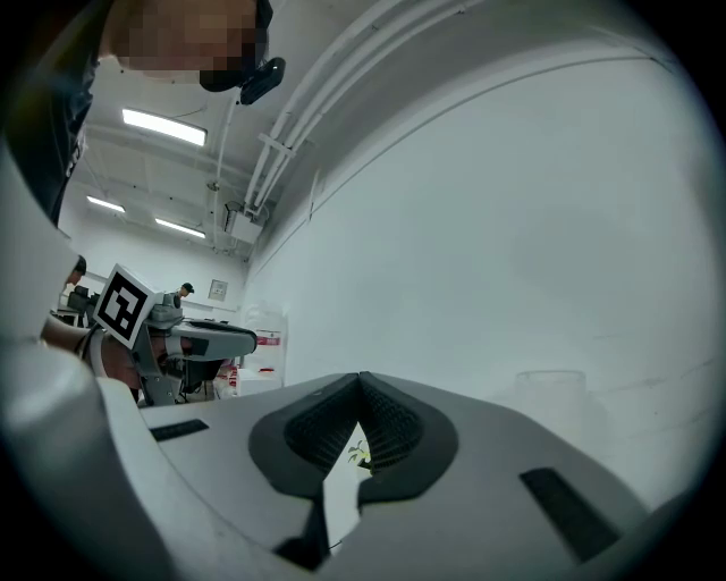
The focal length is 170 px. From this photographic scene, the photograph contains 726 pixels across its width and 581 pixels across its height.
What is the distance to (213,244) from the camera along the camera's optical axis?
12.489 feet

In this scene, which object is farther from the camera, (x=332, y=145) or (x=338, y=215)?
(x=332, y=145)

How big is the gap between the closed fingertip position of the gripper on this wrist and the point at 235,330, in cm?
18.4

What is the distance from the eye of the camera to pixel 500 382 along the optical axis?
274 mm

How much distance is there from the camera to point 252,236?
3011mm

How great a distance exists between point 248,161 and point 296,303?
8.776 ft

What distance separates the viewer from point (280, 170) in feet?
5.097

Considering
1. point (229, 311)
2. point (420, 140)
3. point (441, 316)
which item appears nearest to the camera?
point (441, 316)

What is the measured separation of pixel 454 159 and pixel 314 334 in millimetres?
980

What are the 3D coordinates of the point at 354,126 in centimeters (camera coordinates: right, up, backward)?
(-5.8, 152.9, -128.4)

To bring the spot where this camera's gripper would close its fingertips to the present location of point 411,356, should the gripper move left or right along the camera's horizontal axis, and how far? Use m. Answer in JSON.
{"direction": "right", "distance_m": 0.149}

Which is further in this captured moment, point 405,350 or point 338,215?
point 338,215

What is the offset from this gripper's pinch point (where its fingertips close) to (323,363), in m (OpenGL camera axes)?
(-0.162, -0.303, -0.636)

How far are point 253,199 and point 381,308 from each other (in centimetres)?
274.7

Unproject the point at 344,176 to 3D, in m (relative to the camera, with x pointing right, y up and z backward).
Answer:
(-0.114, 0.775, -1.084)

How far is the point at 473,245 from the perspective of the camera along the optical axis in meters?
0.394

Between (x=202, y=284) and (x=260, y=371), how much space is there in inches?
185.32

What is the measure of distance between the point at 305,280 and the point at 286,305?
13.19 inches

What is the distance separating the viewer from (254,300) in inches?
97.51

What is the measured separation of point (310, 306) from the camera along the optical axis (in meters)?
0.968

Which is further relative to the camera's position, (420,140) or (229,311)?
(229,311)

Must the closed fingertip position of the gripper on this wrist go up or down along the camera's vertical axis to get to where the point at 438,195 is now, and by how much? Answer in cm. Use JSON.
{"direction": "up", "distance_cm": 35.7}

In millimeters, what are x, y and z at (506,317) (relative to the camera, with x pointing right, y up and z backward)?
(316, -66, -303)

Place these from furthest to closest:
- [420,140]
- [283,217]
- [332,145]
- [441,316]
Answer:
[283,217] > [332,145] > [420,140] > [441,316]

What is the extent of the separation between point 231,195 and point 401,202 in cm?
340.6

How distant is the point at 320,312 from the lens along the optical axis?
87.0 cm

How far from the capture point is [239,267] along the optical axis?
4571mm
